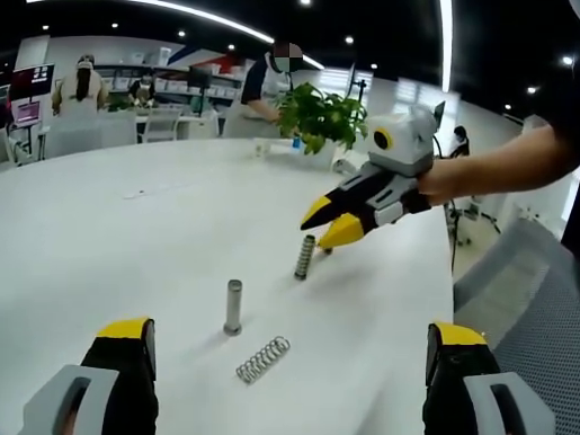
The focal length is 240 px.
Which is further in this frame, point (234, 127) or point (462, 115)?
point (462, 115)

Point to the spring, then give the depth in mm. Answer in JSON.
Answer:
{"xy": [264, 361], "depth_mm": 170}

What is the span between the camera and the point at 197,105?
11.836ft

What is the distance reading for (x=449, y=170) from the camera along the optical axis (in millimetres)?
243

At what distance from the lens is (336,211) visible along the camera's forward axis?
0.274 meters

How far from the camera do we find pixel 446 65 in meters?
2.633

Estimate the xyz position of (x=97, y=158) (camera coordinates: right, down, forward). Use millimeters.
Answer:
(-688, -206, 624)

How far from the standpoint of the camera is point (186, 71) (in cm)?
409.2

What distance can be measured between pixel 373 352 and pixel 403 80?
546.4cm

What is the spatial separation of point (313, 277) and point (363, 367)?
5.40 inches

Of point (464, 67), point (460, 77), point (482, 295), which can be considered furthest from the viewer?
point (460, 77)

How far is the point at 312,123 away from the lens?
0.813 metres

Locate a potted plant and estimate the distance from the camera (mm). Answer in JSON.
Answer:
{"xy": [324, 116], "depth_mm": 808}

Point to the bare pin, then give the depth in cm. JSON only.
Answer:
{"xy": [232, 305], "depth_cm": 18.2}

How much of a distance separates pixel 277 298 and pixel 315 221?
3.79 inches

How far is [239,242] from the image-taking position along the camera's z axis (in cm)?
34.0

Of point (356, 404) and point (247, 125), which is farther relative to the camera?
point (247, 125)

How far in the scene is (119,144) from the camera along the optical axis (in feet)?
2.958

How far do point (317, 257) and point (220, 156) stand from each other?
67.6 centimetres

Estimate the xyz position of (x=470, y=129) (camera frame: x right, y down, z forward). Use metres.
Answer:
(3.646, -1.789, 3.571)
